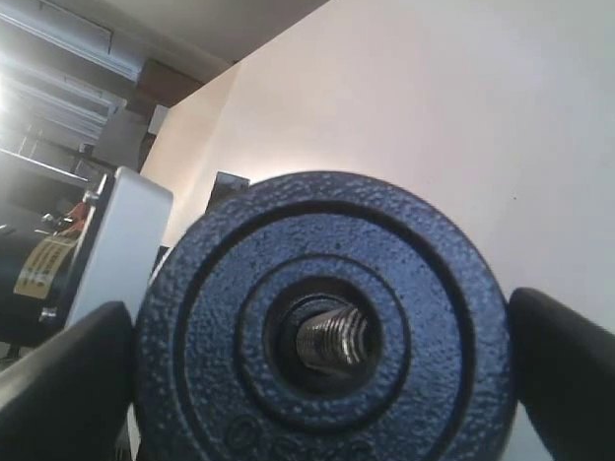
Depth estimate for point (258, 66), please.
0.944 m.
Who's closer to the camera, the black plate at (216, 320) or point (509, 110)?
The black plate at (216, 320).
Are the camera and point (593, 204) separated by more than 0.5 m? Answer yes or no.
No.
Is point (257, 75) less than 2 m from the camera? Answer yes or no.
Yes.
